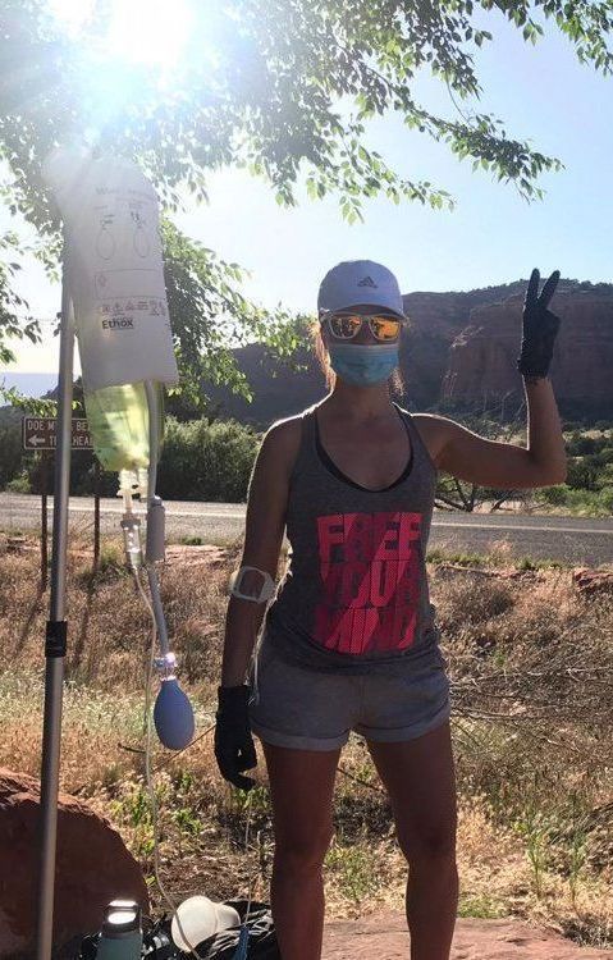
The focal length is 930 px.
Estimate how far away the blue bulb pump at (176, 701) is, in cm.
194.2
